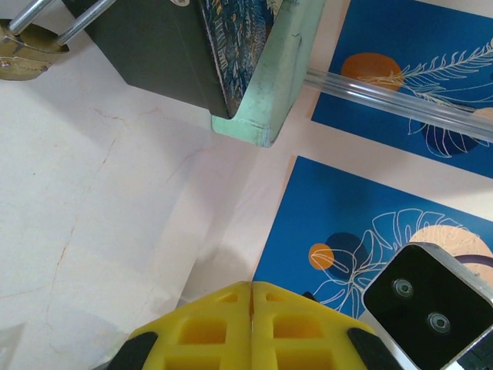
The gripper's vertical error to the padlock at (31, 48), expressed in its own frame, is 69 mm up.
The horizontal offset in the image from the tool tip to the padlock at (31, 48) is 90 mm to the left.
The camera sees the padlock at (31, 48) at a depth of 123 mm.
